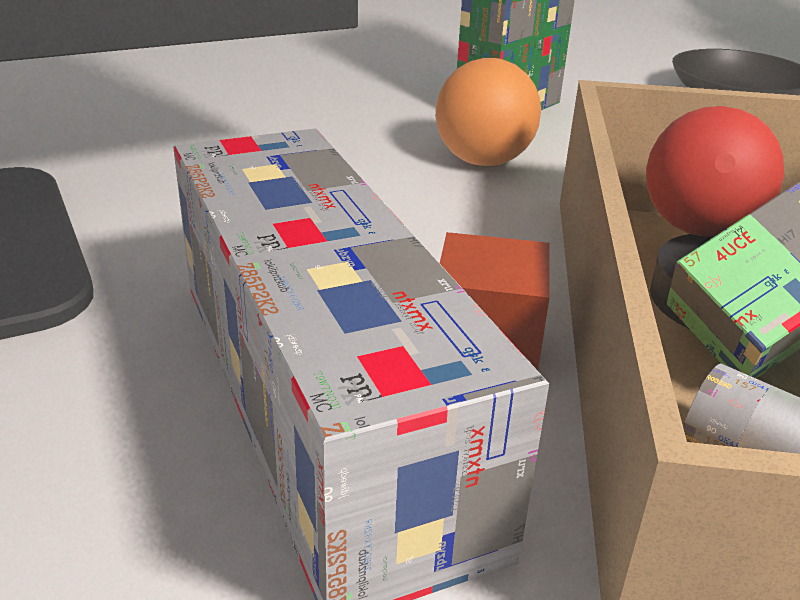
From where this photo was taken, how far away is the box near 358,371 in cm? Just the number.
22.6
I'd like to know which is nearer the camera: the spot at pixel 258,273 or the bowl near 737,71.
spot at pixel 258,273
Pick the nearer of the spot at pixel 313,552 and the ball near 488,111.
spot at pixel 313,552
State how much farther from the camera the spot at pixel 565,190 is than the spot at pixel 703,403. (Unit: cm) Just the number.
17.5
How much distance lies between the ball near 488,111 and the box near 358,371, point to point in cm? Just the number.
30.2
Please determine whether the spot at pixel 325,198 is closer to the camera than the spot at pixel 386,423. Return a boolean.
False
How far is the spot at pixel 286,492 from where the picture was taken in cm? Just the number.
26.2
